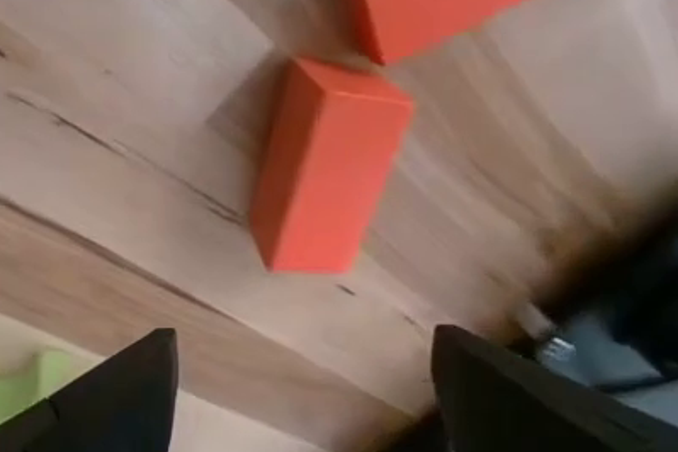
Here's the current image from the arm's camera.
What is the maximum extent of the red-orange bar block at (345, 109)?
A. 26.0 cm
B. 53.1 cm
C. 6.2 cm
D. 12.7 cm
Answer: C
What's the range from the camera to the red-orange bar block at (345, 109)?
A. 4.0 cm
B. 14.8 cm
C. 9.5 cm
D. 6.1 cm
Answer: B
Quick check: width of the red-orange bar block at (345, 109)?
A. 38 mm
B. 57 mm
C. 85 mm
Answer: A
